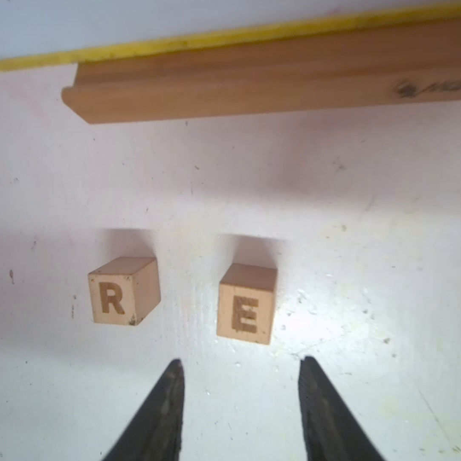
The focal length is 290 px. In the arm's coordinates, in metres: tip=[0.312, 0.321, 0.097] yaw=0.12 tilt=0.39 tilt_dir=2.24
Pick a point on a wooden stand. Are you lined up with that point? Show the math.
Wooden stand: pixel (337, 71)
Going straight down, the gripper lands at: (271, 300)
Gap right in the image ≈ 0.027 m
Gap up in the image ≈ 0.095 m
Image right, in the arm's axes = (cos(yaw), sin(yaw)) = (cos(0.12), sin(0.12)) = (0.993, 0.120)
Image up, in the arm's axes = (-sin(yaw), cos(yaw)) = (-0.120, 0.993)
Move = gap right × image right + gap up × image up = 0.027 × (0.993, 0.120) + 0.095 × (-0.120, 0.993) = (0.015, 0.098) m
New position = tip + move = (0.312, 0.321) + (0.015, 0.098) = (0.327, 0.419) m
Distance to move = √(0.015² + 0.098²) = 0.099 m
Lined up (within 0.02 m)? 0.099 ≥ 0.02, so no
